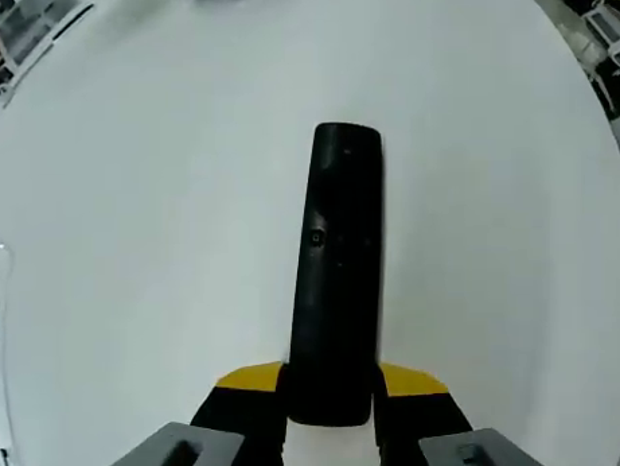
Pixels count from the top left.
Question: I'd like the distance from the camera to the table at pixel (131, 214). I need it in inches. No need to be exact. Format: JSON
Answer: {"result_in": 6}

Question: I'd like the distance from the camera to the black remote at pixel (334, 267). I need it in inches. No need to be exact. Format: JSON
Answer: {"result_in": 5}

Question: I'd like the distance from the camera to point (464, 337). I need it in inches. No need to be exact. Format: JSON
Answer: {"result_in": 5}

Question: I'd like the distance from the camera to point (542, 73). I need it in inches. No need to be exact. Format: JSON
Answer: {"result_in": 7}

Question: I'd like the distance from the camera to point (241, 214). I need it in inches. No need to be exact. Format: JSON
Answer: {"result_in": 6}

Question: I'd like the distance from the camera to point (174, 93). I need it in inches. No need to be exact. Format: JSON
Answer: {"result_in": 7}

